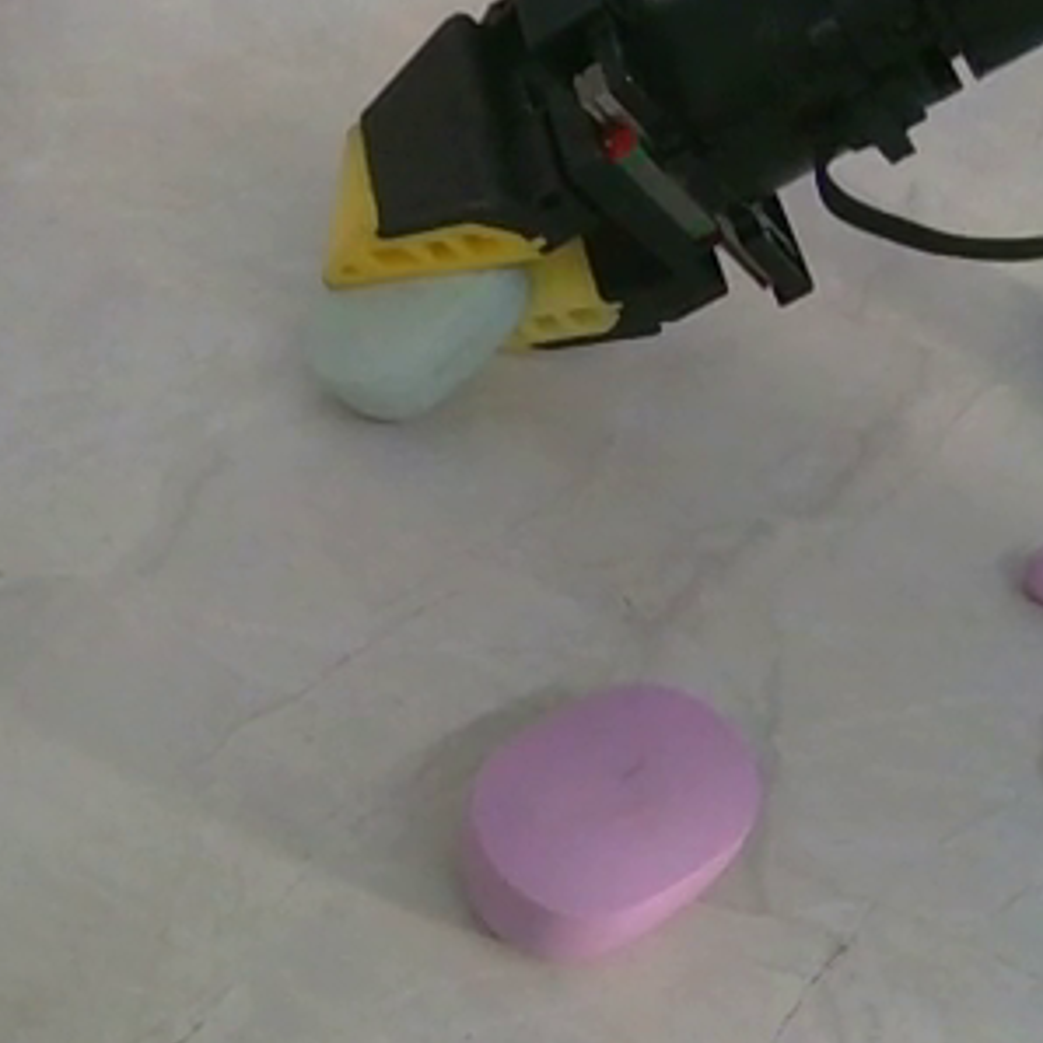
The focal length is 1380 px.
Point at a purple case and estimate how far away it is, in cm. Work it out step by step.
Position in the image: (614, 810)
Opposite edges: (469, 900), (742, 736)
Size in pixels = √((742 - 469)² + (900 - 736)²) = 318 px
Actual size ≈ 6.1 cm
Depth = focal length × actual size / size in pixels = 1380 × 6.1 / 318 = 26.5 cm
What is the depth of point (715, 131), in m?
0.302
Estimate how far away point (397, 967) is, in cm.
25.0
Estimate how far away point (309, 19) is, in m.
0.503
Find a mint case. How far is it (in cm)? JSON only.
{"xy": [411, 348], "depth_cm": 33.7}
